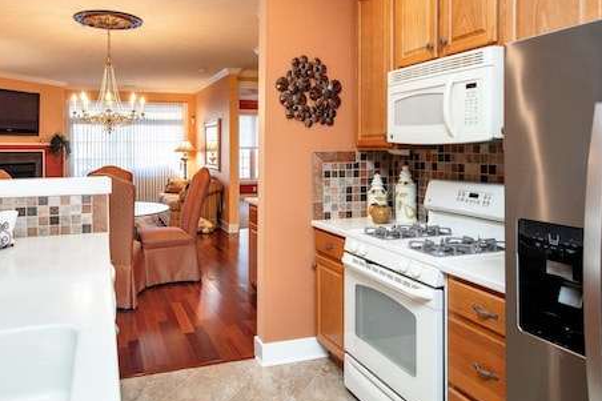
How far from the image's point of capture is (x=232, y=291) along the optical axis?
14.9 feet

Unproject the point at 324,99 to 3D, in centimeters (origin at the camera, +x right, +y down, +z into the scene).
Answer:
(14, -61, 295)

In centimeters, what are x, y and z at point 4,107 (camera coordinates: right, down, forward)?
(-468, -147, 745)

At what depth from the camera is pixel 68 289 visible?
4.63 feet

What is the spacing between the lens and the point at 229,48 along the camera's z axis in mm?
5782

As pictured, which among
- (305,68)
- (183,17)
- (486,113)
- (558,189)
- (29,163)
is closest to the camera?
(558,189)

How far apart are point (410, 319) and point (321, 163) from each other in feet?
3.97

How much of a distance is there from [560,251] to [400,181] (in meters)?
1.63

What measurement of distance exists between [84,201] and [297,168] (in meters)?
1.24

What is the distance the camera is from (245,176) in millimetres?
10833

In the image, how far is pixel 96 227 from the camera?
7.36 feet

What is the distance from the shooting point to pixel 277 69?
9.34 ft

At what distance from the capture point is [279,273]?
2.96 m

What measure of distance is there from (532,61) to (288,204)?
5.78 ft

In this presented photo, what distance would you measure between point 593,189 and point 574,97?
250 millimetres

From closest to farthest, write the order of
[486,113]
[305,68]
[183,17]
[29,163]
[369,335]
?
[486,113] < [369,335] < [305,68] < [183,17] < [29,163]

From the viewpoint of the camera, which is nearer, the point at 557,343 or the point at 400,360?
the point at 557,343

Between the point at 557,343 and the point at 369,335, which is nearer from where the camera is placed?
the point at 557,343

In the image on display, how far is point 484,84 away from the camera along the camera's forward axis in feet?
6.66

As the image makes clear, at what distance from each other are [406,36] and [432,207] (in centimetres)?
91

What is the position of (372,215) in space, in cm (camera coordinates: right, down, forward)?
(41, 8, 291)

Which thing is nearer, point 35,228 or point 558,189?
point 558,189

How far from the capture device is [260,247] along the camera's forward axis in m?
2.95
